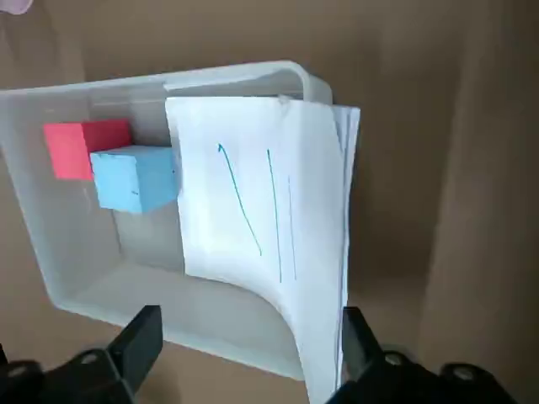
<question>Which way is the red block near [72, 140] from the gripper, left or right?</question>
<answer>Left</answer>
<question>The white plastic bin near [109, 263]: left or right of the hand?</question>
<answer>Left</answer>
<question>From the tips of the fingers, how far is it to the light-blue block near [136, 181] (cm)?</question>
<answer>22.4 cm</answer>
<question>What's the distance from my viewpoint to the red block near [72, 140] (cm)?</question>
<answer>33.8 cm</answer>
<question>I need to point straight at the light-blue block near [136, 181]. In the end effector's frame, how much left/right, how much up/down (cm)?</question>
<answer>Left by 12.9 cm, up by 5.4 cm</answer>
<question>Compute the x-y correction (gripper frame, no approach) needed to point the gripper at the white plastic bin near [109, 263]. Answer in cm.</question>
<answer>Left by 21.7 cm, down by 6.3 cm</answer>
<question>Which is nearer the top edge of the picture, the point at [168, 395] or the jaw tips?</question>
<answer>The jaw tips</answer>
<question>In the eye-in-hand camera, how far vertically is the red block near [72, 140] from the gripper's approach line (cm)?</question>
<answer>Up by 9.5 cm</answer>
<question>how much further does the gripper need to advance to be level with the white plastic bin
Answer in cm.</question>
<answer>27.9 cm</answer>
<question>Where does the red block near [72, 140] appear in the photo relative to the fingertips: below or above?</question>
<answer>Above</answer>
